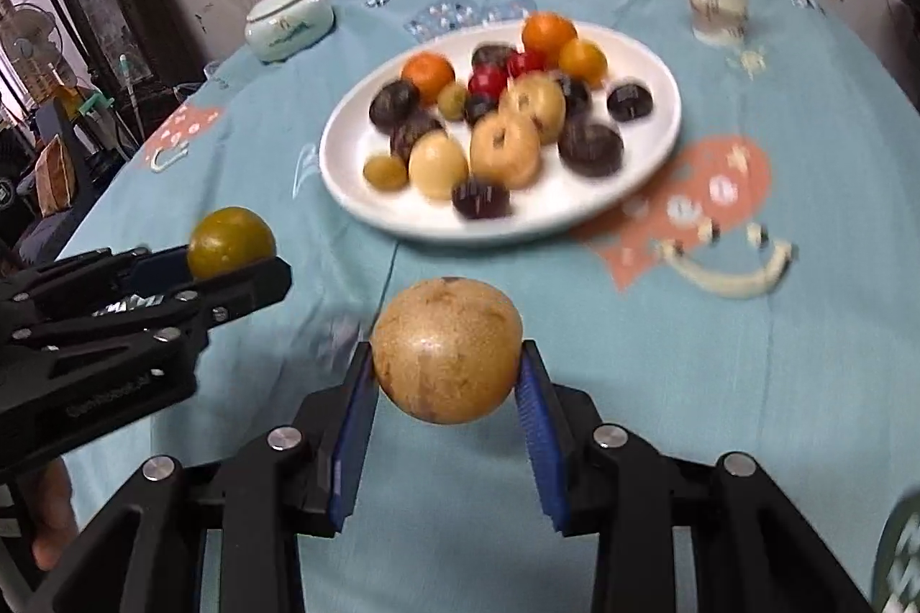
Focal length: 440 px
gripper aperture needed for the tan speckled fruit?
~3.8 centimeters
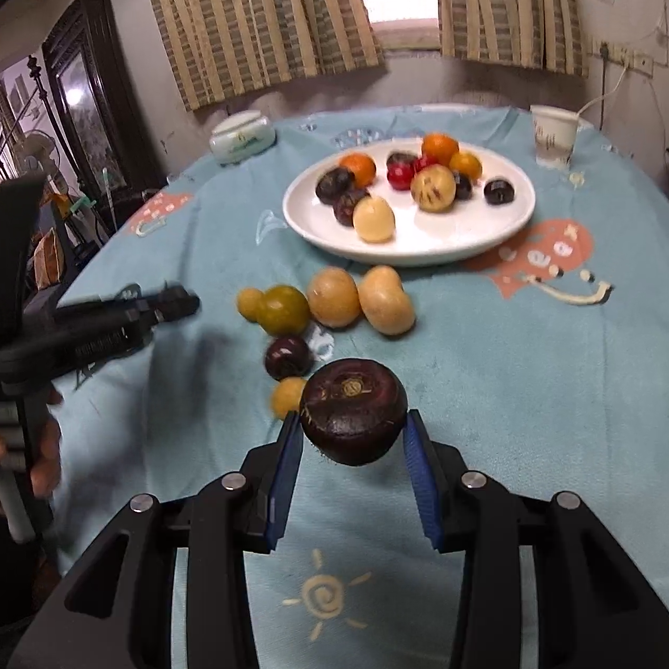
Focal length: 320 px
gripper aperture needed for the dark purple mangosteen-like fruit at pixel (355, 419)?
~4.0 centimeters
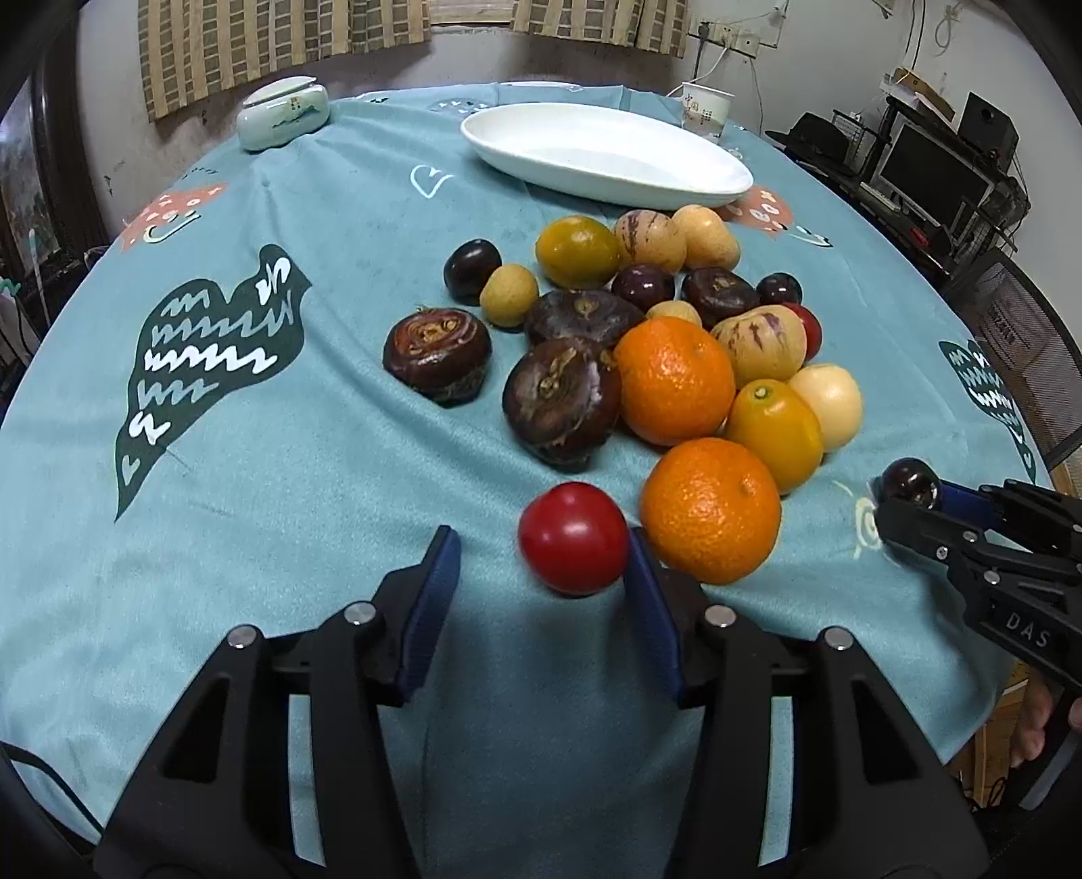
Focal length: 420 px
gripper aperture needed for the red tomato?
~2.8 centimeters
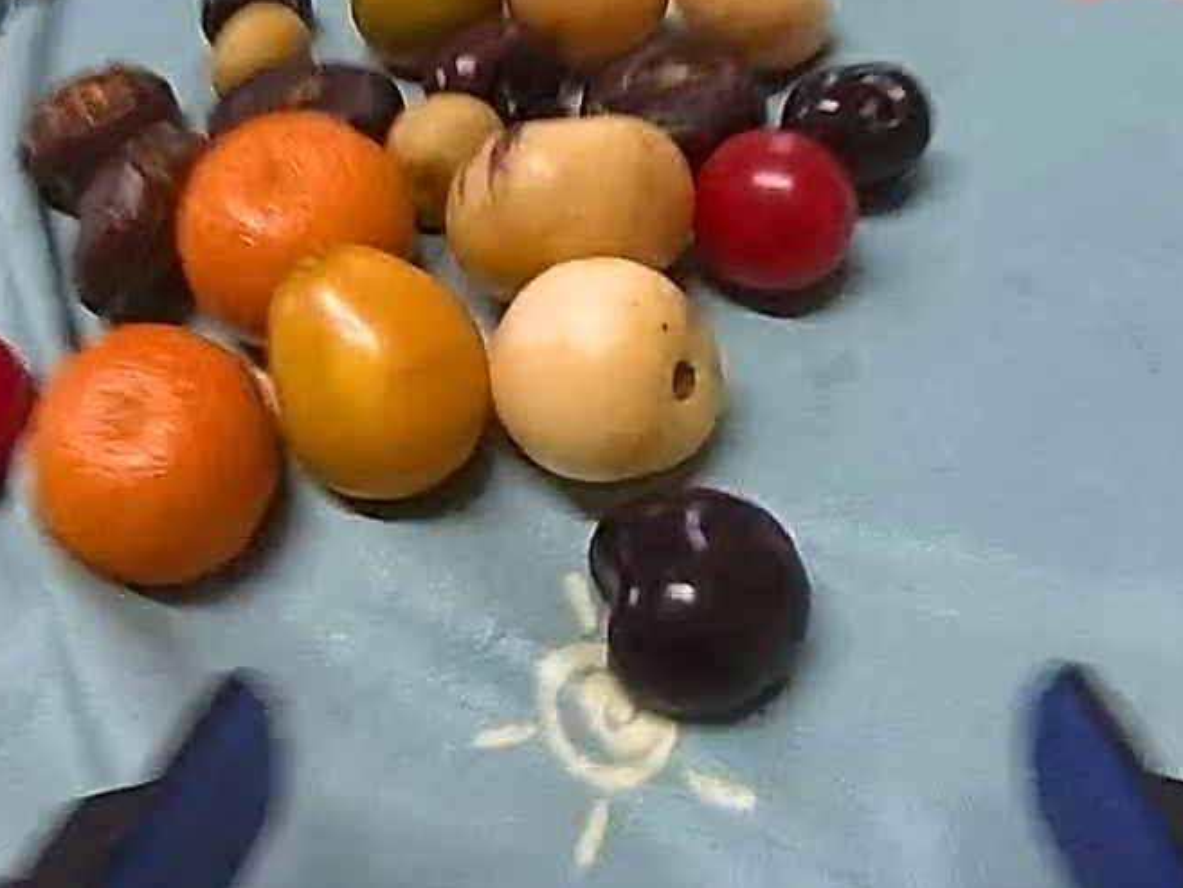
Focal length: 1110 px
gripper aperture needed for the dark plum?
~3.0 centimeters
